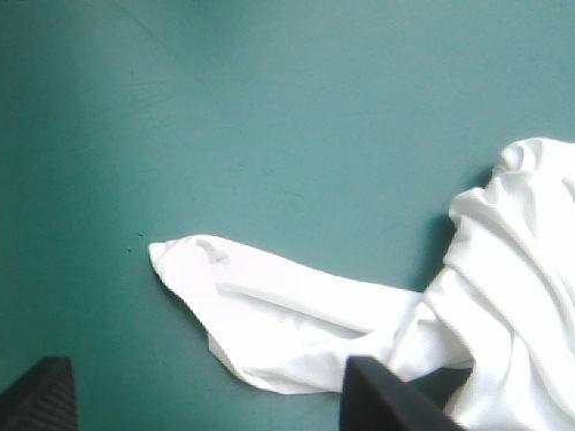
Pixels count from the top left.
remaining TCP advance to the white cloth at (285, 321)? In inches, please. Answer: 8.8 inches
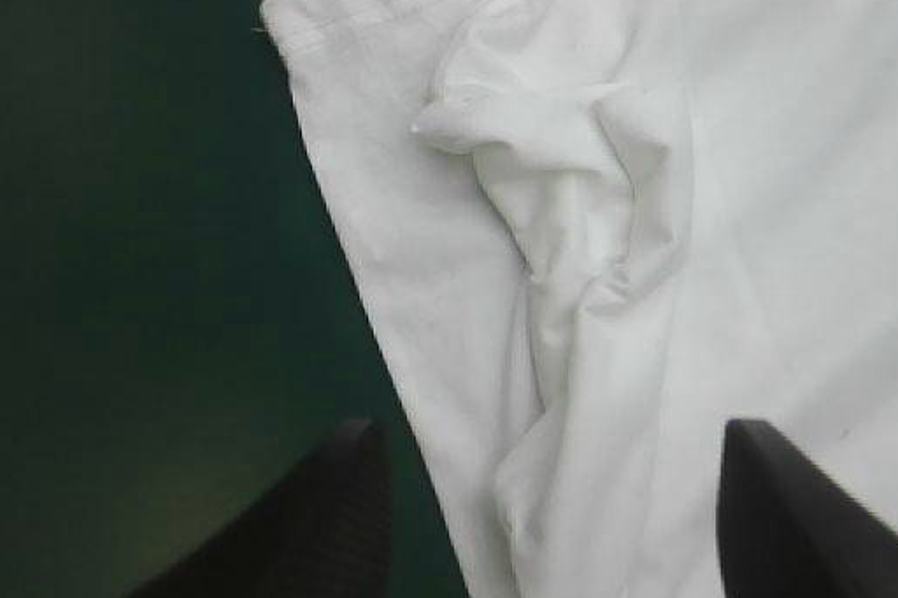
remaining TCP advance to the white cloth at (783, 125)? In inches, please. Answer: 8.8 inches
